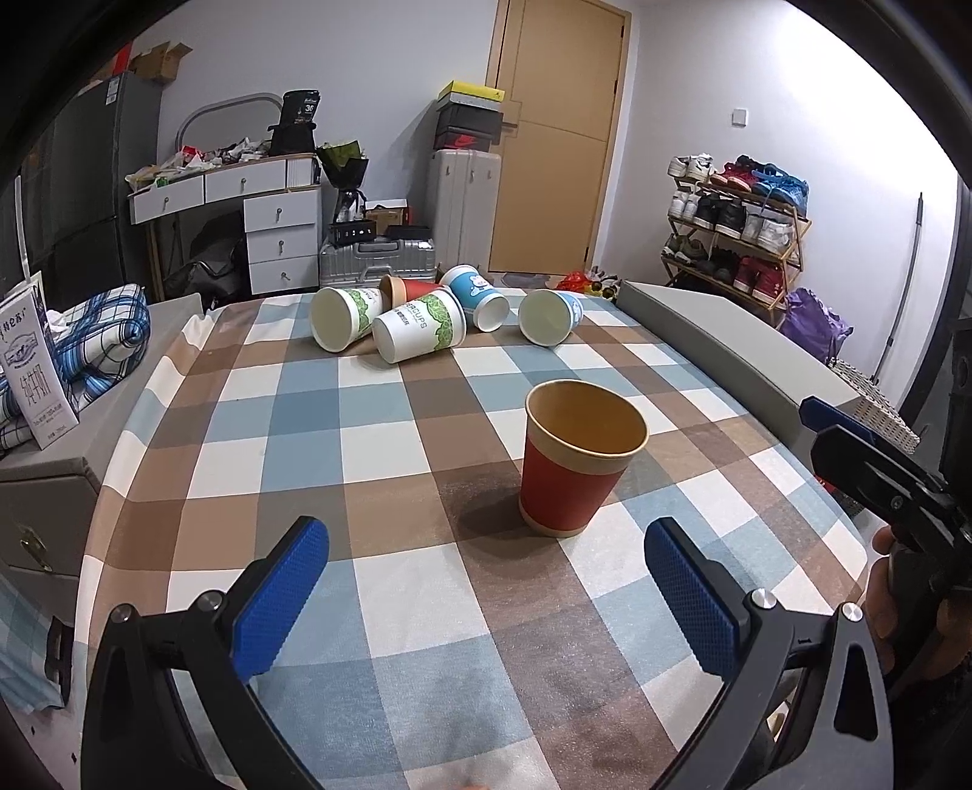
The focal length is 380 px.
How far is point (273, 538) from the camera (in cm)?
19.8
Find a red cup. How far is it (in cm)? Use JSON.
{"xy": [585, 434], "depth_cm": 23.7}
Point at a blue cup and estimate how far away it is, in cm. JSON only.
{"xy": [484, 305], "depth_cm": 44.8}
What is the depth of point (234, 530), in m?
0.195
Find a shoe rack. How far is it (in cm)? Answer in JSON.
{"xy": [791, 262], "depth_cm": 99.3}
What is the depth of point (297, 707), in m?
0.121
